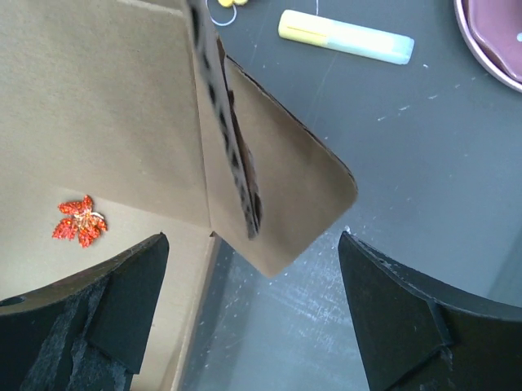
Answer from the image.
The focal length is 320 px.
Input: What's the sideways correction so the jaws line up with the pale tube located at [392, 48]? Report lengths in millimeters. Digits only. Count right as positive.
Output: +119
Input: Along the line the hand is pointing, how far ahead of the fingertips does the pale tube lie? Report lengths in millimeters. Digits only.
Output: 197
